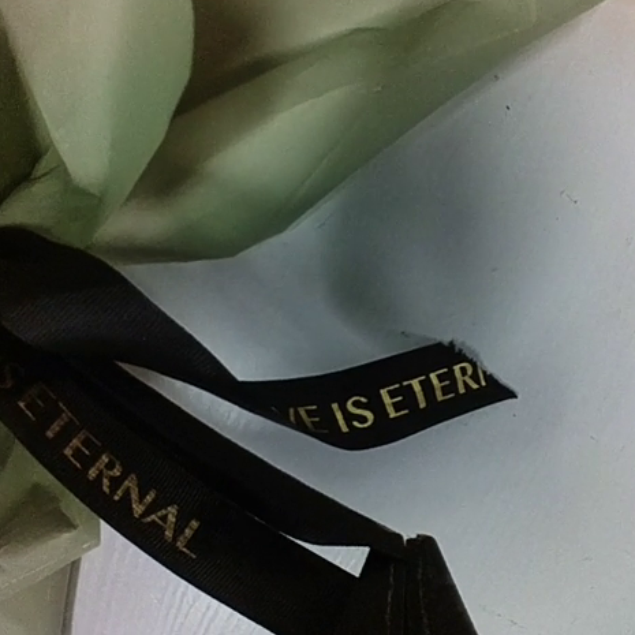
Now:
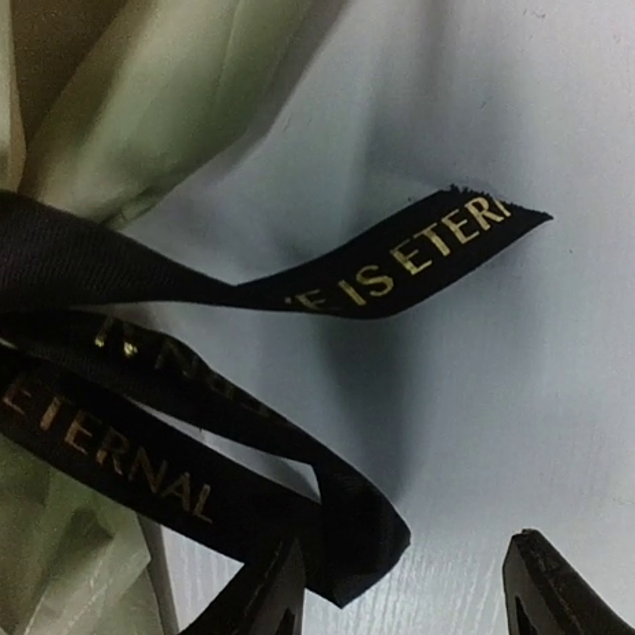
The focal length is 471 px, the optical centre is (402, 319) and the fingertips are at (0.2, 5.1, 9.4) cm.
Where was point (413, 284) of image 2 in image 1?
[388, 426]
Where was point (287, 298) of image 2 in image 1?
[290, 408]
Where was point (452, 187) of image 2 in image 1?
[450, 344]
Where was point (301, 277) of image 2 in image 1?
[304, 391]
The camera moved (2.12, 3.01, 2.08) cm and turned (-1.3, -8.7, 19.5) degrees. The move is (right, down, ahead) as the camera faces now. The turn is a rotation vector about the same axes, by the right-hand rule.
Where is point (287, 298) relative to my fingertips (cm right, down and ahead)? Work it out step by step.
Match in image 1: (290, 408)
Lens distortion: small
Without the rotation = (290, 408) rotated by (1.3, 8.7, -19.5) degrees = (396, 415)
Shift in y = 415 - 298 = 117 px
Pixels from centre = 415 - 319 = 96 px
Depth = (focal length * move down - pixels from centre * move ahead) / shift = (471 * 3.01 - 96 * 2.08) / 117 = (1417.71 - 199.68) / 117 = 1218.03 / 117 = 10.4 cm
Right of the camera = (x - centre x) * depth / focal length = (287 - 402) * 10.4 / 471 = -2.5 cm
Down from the camera = (y - centre y) * depth / focal length = (298 - 319) * 10.4 / 471 = -0.5 cm
Offset = (right, down, depth) - fingertips = (-2.5, -0.5, 10.4) - (0.2, 5.1, 9.4) = (-2.7, -5.6, 1.0) cm
Between the fingers? no
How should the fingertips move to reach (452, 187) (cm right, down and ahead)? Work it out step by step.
Match in image 1: (450, 344)
Lens distortion: small
Without the rotation = (450, 344) rotated by (1.3, 8.7, -19.5) degrees = (527, 304)
Shift in y = 304 - 187 = 117 px
Pixels from centre = 304 - 319 = -15 px
Depth = (focal length * move down - pixels from centre * move ahead) / shift = (471 * 3.01 - (-15) * 2.08) / 117 = (1417.71 - (-31.2)) / 117 = 1448.91 / 117 = 12.4 cm
Right of the camera: about 1.4 cm
Down from the camera: about -3.6 cm
Offset = (right, down, depth) - fingertips = (1.4, -3.6, 12.4) - (0.2, 5.1, 9.4) = (1.2, -8.7, 3.0) cm
Between the fingers? no
